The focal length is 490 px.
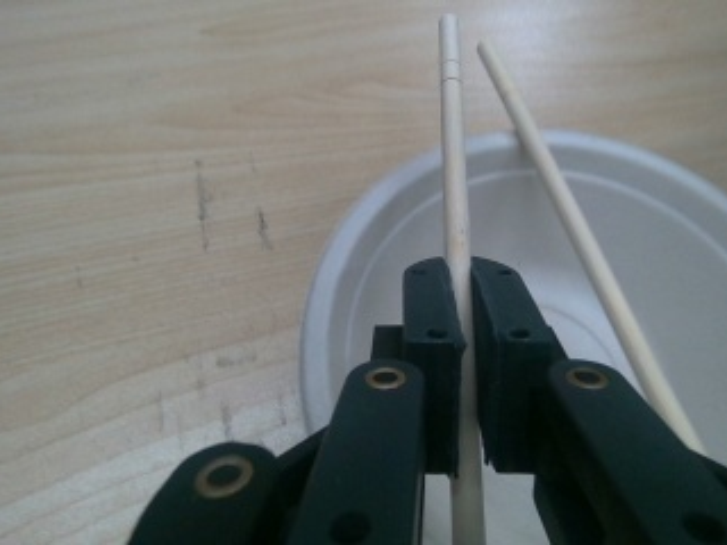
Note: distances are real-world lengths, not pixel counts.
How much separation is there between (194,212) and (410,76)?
0.379ft

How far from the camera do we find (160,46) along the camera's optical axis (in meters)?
0.239

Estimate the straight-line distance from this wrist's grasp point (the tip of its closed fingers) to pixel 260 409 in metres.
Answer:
0.080

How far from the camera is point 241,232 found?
0.190 m

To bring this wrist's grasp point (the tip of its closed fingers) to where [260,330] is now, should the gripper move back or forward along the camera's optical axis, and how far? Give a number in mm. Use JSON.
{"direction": "forward", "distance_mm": 60}

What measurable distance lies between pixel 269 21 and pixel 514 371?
0.766 feet

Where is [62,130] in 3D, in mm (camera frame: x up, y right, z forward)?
(59, -125, 215)

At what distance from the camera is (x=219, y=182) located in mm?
201

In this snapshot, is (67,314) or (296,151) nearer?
(67,314)

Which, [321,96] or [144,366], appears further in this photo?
[321,96]

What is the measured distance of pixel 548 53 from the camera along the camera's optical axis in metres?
0.236

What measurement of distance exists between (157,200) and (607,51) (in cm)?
22.2

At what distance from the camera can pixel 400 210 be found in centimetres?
13.7

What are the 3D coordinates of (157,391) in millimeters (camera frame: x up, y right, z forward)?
(-38, -65, 162)

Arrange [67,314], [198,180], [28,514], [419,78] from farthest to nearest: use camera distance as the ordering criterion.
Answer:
1. [419,78]
2. [198,180]
3. [67,314]
4. [28,514]

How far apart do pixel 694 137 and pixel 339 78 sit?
0.538 ft

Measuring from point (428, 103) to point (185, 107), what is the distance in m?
0.107

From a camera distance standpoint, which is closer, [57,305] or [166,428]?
[166,428]

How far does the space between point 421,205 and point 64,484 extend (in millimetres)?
132

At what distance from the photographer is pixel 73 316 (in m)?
0.175

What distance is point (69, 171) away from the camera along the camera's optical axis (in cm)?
20.5

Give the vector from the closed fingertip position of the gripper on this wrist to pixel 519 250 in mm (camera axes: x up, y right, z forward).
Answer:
(14, 33, 52)

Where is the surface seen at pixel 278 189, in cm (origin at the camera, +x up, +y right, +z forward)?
(3.3, -3.3, 19.9)

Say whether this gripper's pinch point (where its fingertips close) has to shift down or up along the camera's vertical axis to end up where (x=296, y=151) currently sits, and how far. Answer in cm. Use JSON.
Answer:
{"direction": "up", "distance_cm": 5.7}

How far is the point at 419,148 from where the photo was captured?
20.8 centimetres

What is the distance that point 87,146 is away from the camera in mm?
211

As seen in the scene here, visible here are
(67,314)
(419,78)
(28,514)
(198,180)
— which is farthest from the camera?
(419,78)
